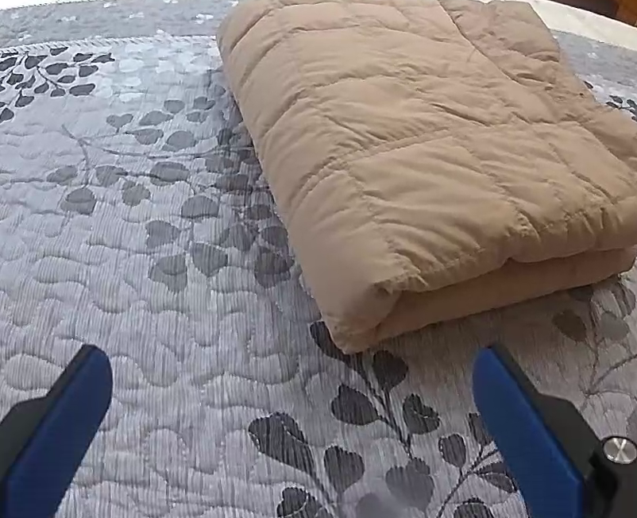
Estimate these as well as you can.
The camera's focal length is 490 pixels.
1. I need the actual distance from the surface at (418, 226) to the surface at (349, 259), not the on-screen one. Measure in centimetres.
The 3D distance between the surface at (418, 226) and the surface at (349, 259) comes to 3.2 centimetres.
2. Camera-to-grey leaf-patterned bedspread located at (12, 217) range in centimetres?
The range from the camera to the grey leaf-patterned bedspread located at (12, 217) is 27.5 centimetres.
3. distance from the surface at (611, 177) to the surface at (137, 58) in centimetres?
distance from the surface at (611, 177) to the surface at (137, 58) is roughly 41.9 centimetres
